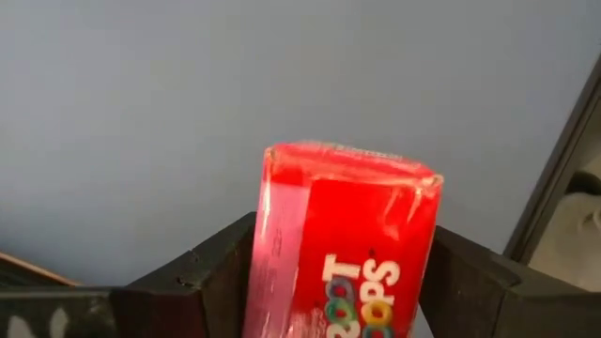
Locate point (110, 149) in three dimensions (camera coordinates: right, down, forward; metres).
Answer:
(-0.122, -0.014, 0.191)

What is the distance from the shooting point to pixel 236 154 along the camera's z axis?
0.620 ft

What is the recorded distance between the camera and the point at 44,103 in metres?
0.189

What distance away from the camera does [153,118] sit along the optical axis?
188mm

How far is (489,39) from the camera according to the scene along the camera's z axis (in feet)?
0.583

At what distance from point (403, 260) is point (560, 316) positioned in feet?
0.092

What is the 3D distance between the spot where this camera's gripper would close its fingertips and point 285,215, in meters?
0.043

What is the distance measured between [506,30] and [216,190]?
0.652 ft

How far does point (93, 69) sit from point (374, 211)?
0.200 meters

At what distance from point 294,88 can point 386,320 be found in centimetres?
14.4

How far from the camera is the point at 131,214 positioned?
0.640 ft

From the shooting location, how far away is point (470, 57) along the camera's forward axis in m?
0.179

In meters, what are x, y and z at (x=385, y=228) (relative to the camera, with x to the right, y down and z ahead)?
(0.018, 0.013, 0.068)

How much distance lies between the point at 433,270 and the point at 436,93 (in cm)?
13.2

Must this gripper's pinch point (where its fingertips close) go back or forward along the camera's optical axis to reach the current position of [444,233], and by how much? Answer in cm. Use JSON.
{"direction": "back", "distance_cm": 2.5}

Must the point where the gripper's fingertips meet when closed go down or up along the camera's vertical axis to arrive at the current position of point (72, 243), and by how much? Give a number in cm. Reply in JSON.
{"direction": "down", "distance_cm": 2.8}

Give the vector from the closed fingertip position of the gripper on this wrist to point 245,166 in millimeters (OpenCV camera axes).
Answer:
(-46, -22, 80)

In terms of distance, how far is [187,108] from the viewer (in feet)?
0.612

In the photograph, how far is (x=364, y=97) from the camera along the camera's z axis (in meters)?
0.183

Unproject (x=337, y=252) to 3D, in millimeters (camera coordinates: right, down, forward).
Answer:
(8, 18, 69)

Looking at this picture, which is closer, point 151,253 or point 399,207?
point 399,207

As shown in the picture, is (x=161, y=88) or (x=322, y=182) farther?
(x=161, y=88)

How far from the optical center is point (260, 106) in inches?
7.30

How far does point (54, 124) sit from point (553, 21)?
0.308 metres
